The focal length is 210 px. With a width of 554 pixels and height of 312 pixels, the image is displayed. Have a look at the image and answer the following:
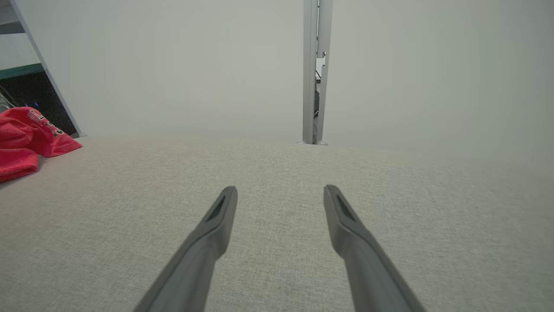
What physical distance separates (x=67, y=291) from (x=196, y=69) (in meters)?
0.650

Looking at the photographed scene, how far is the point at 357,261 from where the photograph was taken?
69mm

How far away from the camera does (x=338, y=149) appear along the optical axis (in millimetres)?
394

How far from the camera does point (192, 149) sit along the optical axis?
0.407 metres

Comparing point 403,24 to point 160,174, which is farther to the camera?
point 403,24

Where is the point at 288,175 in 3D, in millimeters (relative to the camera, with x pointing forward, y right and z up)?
(307, 18, -4)

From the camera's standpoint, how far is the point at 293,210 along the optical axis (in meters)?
0.244

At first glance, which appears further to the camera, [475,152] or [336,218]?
[475,152]

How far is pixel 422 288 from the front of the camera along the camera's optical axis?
168 mm

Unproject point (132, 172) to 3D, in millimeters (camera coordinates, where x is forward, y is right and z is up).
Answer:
(332, -227, 1)

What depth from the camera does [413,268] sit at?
0.183 m

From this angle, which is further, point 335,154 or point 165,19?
point 165,19

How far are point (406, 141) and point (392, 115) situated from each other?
0.099 m

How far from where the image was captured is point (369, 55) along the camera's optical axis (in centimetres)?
54.6

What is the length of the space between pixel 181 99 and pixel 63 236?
603 millimetres

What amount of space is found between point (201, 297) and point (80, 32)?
1.006 metres

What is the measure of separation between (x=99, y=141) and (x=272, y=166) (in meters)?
0.433

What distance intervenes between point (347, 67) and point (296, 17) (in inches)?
7.30

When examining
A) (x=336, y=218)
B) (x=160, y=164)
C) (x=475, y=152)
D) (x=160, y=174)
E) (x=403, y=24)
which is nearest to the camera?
(x=336, y=218)

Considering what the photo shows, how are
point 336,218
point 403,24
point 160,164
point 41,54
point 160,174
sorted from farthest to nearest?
point 41,54 > point 403,24 > point 160,164 > point 160,174 > point 336,218

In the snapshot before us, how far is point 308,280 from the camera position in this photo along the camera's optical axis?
0.579ft

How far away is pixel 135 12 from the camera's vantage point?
1.991 feet

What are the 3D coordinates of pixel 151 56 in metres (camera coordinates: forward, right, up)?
(0.668, -0.397, 0.370)
